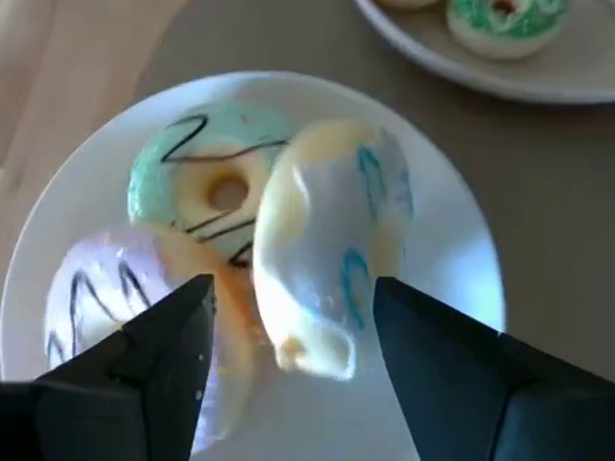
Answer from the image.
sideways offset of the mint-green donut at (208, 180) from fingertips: left: 3.3 cm
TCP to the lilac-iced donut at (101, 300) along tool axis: 2.7 cm
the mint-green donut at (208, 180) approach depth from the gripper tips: 7.7 cm
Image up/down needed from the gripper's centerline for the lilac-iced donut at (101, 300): down
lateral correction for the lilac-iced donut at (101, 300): left: 6.3 cm
